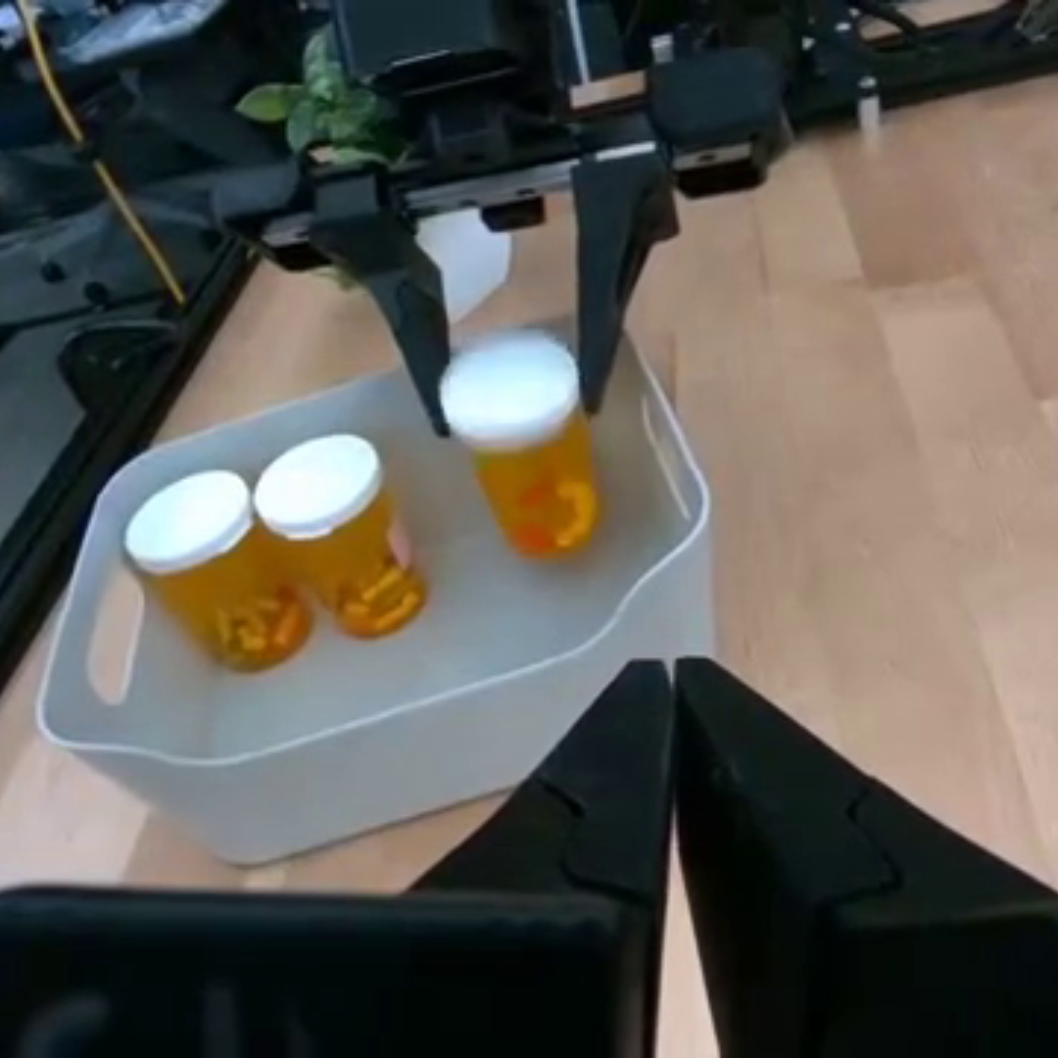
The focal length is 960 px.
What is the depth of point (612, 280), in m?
0.297
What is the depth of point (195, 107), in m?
2.073
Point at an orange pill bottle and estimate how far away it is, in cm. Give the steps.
Position in the image: (324, 501)
Opposite edges: (304, 446), (373, 636)
Size in pixels = √((373 - 304)² + (636 - 446)²) = 202 px
Real size ≈ 7.4 cm
Depth = focal length · real size / size in pixels = 960 · 7.4 / 202 = 35.2 cm
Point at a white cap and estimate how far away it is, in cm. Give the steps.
Position in the image: (195, 518)
Opposite edges: (126, 551), (249, 495)
Size in pixels = √((249 - 126)² + (551 - 495)²) = 135 px
Real size ≈ 4.7 cm
Depth = focal length · real size / size in pixels = 960 · 4.7 / 135 = 33.4 cm
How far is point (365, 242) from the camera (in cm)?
31.8
